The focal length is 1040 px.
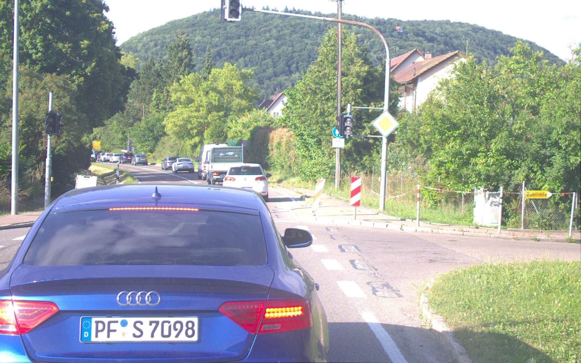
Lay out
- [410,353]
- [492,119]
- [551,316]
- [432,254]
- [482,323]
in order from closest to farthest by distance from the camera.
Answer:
1. [410,353]
2. [482,323]
3. [551,316]
4. [432,254]
5. [492,119]

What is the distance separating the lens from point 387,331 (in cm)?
953

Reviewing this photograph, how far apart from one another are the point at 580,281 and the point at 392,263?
3.60 metres

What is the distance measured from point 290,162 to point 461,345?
211ft

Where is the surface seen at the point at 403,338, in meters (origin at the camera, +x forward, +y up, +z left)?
(9.21, -1.42, -1.02)

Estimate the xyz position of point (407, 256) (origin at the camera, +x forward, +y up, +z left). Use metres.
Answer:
(17.72, -1.35, -2.03)

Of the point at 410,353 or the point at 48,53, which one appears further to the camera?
the point at 48,53

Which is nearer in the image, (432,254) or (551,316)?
(551,316)

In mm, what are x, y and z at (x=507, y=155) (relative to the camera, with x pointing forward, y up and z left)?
(27932, 586, -5908)

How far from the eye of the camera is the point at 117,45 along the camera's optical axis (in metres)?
72.0

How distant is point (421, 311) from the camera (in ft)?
36.5

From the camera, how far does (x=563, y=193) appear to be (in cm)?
2728

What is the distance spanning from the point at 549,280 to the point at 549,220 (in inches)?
587

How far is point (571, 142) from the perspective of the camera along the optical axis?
86.8ft

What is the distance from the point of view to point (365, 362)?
26.7ft

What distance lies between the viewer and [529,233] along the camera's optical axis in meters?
25.9

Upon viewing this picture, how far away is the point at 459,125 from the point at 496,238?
5.02 m

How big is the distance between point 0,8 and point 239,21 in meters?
41.5

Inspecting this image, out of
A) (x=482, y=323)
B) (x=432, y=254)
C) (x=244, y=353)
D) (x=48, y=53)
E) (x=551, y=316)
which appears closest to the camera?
(x=244, y=353)

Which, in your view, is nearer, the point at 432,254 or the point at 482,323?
the point at 482,323

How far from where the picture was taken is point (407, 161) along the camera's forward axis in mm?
45098

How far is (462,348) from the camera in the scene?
8.40 meters

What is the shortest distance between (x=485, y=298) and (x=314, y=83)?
4380 centimetres
